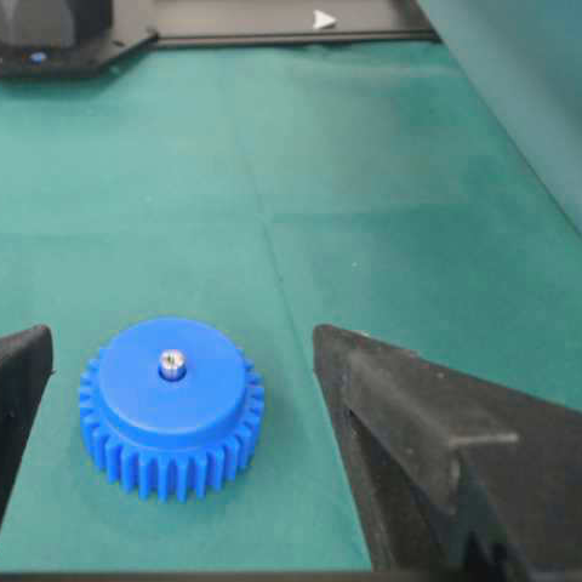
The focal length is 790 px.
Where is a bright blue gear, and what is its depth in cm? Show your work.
Pixel: (178, 437)
Edge pixels: (79, 403), (262, 414)
Size in pixels = √((262 − 79)² + (414 − 403)²) = 183 px
Physical size ≈ 8.2 cm
Distance = focal length × physical size / size in pixels = 790 × 8.2 / 183 = 35.4 cm
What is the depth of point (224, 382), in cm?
34.7
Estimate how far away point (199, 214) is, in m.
0.493
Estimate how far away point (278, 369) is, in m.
0.407
